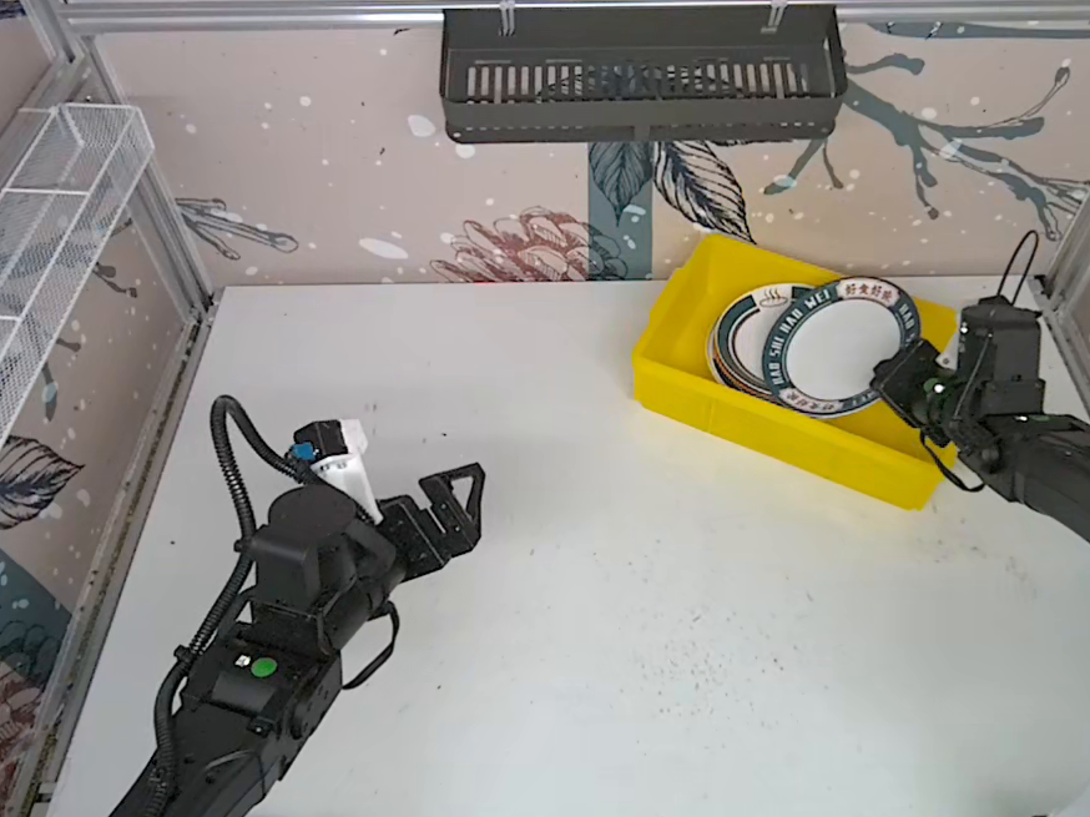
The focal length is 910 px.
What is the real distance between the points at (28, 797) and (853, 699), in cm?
81.1
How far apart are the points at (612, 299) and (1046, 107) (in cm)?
59.2
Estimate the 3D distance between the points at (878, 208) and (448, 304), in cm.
60.0
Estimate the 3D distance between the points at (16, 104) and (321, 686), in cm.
70.8
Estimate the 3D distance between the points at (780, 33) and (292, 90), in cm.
56.2
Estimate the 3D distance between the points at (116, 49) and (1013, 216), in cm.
113.2
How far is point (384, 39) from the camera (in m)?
1.027
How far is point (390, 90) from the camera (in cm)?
105.0
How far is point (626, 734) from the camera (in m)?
0.867
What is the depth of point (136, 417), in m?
1.165
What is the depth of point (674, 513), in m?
1.017
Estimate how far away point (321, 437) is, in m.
0.707
